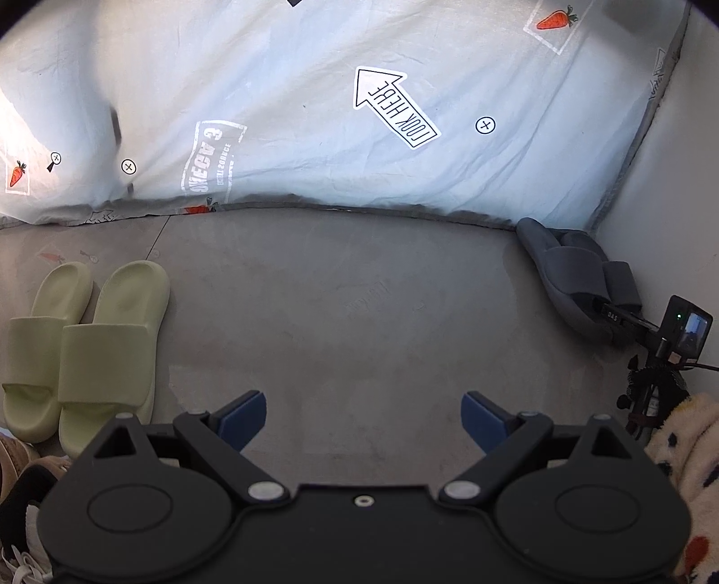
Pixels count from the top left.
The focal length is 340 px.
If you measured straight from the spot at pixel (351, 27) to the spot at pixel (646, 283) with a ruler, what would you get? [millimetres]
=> 591 mm
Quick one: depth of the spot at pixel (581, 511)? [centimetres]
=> Maybe 4.6 cm.
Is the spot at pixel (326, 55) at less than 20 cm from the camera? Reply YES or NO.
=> NO
